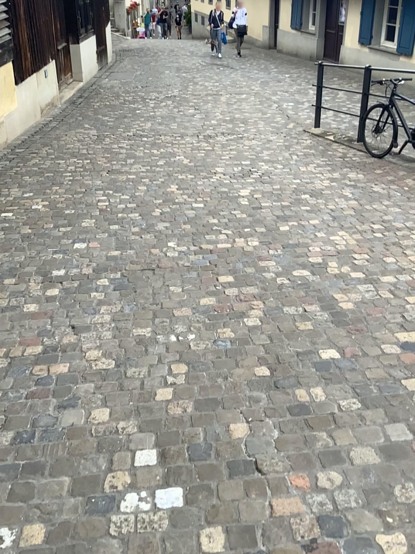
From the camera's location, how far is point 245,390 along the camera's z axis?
8.27 feet

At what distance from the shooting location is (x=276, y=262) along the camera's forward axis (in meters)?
3.85

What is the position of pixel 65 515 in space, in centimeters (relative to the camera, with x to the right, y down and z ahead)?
(-45, 75, 190)

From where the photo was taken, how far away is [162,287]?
357 centimetres

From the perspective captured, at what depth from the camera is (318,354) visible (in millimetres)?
2786

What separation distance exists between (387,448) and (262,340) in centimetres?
94

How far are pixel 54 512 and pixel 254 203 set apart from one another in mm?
3403

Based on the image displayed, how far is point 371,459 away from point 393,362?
2.34ft

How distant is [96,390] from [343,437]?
1.05 m

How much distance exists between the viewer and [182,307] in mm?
3320

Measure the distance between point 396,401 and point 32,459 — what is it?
4.66 feet

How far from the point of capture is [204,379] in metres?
2.62

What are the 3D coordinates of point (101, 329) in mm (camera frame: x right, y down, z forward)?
(-550, 271, 3099)

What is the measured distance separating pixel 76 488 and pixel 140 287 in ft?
5.54

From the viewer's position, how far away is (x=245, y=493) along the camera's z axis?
1956 mm

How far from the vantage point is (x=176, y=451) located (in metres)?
2.17

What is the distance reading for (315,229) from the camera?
14.4ft

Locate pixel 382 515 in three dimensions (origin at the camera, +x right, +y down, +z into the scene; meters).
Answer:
(0.54, 0.74, 1.84)
